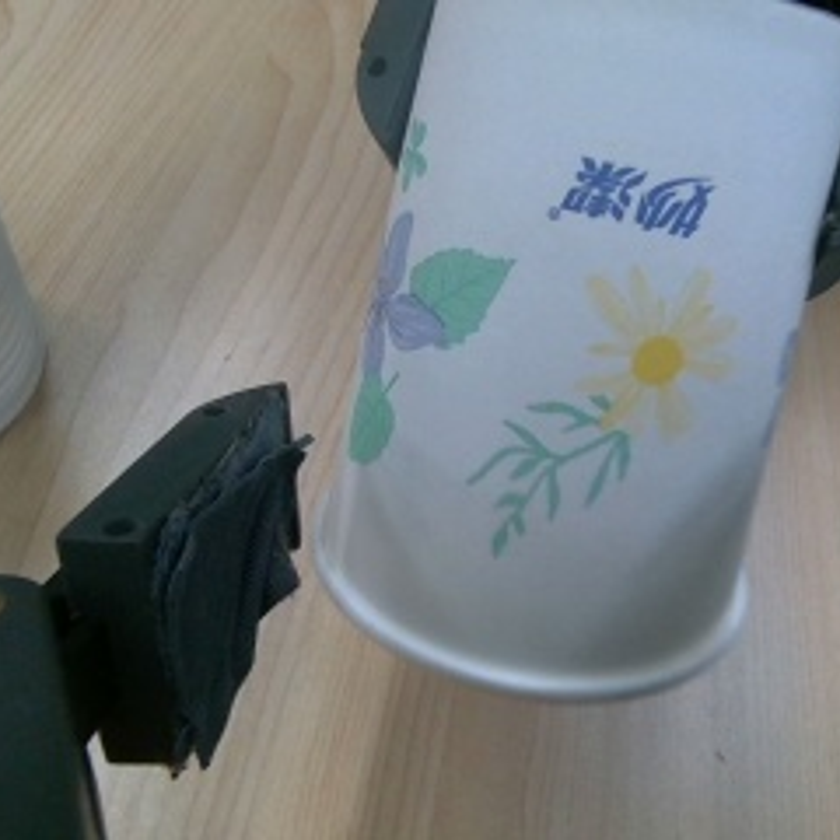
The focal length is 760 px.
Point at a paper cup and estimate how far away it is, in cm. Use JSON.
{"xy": [621, 155], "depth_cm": 8.4}
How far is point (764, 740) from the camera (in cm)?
20.8
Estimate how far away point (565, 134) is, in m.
0.084
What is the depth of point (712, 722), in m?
0.207
